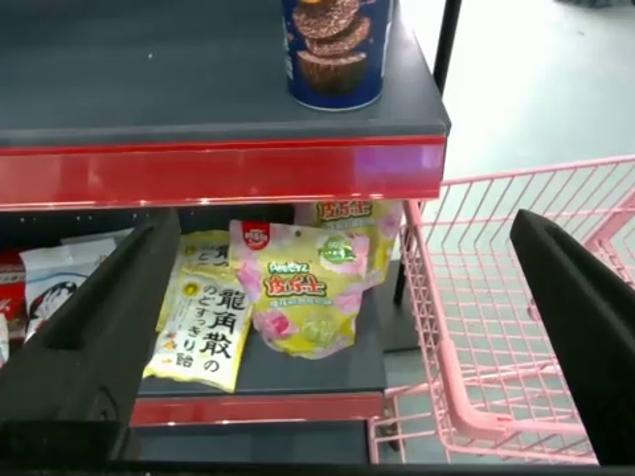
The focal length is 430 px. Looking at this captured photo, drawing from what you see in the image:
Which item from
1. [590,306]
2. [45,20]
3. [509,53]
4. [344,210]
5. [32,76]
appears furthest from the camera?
[509,53]

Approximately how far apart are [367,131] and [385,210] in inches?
12.47

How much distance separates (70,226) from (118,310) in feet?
2.594

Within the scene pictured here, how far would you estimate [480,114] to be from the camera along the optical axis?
6.627 feet

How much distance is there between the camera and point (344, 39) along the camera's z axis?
246 millimetres

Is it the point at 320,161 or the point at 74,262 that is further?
the point at 74,262

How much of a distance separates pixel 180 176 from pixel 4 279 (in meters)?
0.597

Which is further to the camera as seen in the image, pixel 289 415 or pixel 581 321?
pixel 289 415

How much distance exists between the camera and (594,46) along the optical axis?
236.8 centimetres

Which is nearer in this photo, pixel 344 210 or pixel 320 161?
pixel 320 161

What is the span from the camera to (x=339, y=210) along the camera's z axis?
56.6 centimetres

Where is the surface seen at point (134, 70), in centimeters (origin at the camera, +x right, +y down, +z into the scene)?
(-13.8, -12.6, 32.3)

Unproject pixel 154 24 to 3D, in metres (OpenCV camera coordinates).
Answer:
(-0.149, -0.194, 0.388)

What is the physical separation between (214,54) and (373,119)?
0.152m

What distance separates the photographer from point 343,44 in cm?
24.8

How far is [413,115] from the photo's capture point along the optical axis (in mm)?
277

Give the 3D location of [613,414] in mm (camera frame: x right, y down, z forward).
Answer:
(55, 33, 80)

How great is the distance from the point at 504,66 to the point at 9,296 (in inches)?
93.05

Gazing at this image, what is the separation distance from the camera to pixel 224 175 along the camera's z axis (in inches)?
10.62

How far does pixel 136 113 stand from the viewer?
0.909ft

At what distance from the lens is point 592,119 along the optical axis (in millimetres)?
1994

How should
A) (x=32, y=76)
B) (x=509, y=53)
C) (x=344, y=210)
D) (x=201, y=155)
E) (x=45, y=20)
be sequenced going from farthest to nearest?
(x=509, y=53) → (x=344, y=210) → (x=45, y=20) → (x=32, y=76) → (x=201, y=155)

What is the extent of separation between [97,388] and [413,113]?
251mm
